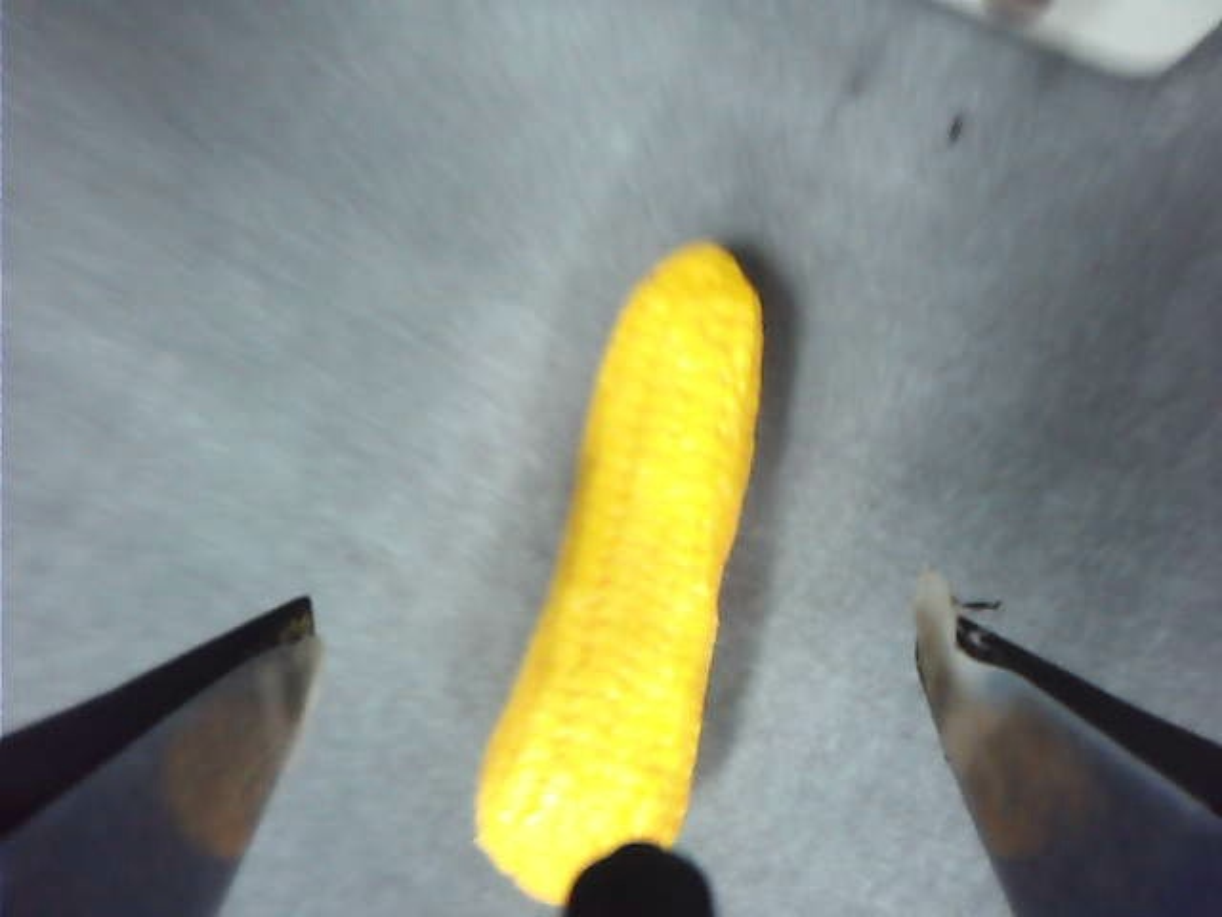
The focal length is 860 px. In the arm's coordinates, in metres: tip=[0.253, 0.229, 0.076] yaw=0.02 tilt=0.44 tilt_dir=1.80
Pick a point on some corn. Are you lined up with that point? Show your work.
Corn: at (640, 554)
Where the gripper would land: (639, 601)
Offset right in the image ≈ 0.000 m
Offset up in the image ≈ 0.009 m
Image right, in the arm's axes = (cos(yaw), sin(yaw)) = (cos(0.02), sin(0.02)) = (1.000, 0.020)
Image up, in the arm's axes = (-sin(yaw), cos(yaw)) = (-0.020, 1.000)
Move = offset right × image right + offset up × image up = 0.000 × (1.000, 0.020) + 0.009 × (-0.020, 1.000) = (0.000, 0.009) m
New position = tip + move = (0.253, 0.229) + (0.000, 0.009) = (0.253, 0.238) m
Length of the move = √(0.000² + 0.009²) = 0.009 m
Lined up (within 0.02 m)? 0.009 < 0.02, so yes
